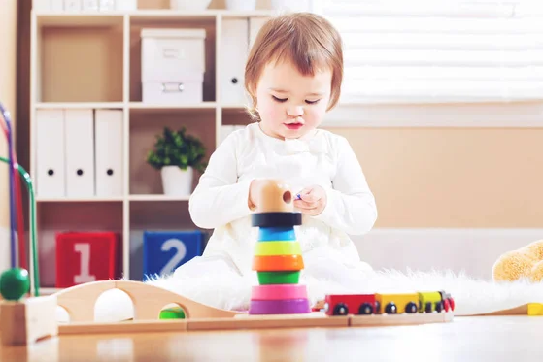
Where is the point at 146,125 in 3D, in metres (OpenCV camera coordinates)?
(-0.49, -0.22, 3.37)

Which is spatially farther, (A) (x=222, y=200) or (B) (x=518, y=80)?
(B) (x=518, y=80)

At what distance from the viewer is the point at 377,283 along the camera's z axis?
1.54 m

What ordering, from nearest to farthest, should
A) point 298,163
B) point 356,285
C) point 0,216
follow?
1. point 356,285
2. point 298,163
3. point 0,216

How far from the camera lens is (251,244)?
1.72 metres

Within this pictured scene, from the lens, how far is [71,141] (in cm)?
313

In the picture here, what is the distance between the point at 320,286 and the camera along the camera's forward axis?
133cm

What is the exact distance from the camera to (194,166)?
317 cm

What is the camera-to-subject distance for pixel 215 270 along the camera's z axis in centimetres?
167

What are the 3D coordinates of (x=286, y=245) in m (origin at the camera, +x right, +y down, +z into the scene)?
(0.02, 0.07, 1.01)

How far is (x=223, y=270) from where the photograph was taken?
1.67m

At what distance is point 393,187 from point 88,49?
1.29 m

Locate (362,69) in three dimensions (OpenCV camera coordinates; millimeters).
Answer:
(352, -430, 3347)

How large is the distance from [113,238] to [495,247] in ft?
4.67

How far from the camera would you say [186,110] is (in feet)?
10.7

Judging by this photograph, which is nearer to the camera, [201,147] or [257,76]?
[257,76]

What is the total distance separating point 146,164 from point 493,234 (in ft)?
4.44

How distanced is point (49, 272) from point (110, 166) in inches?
20.4

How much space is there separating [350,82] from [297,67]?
1.75m

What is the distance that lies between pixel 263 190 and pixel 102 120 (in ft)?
7.39

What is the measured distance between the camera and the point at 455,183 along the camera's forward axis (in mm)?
3334

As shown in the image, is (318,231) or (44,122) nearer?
(318,231)

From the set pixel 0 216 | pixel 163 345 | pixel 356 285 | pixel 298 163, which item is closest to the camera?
pixel 163 345
